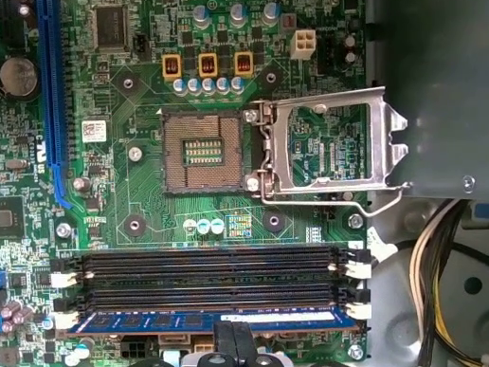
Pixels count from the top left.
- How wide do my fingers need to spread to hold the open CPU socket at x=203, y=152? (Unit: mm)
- Best guess: 40 mm.
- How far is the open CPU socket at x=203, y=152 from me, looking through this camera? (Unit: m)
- About 0.198 m from the camera.
